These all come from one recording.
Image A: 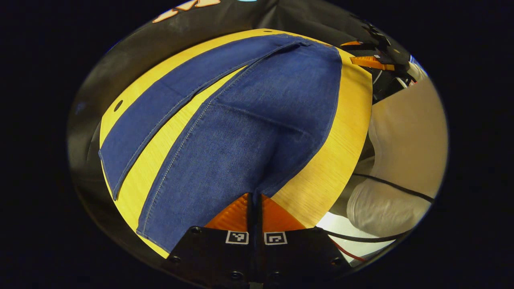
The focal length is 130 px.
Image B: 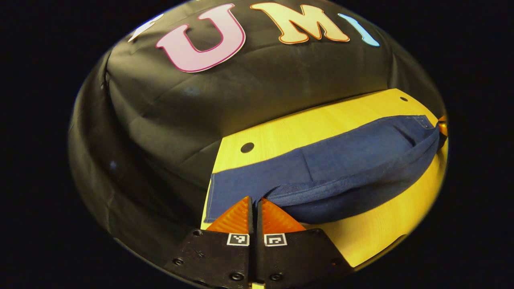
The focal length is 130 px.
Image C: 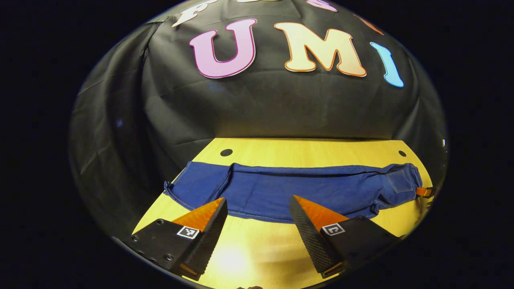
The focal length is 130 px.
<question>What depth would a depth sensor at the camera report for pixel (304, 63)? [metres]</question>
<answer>0.336</answer>
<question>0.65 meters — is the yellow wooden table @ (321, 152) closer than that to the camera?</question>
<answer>Yep.</answer>
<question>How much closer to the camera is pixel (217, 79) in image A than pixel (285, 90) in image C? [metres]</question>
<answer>0.197</answer>
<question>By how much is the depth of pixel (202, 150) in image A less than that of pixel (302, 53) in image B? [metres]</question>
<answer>0.094</answer>
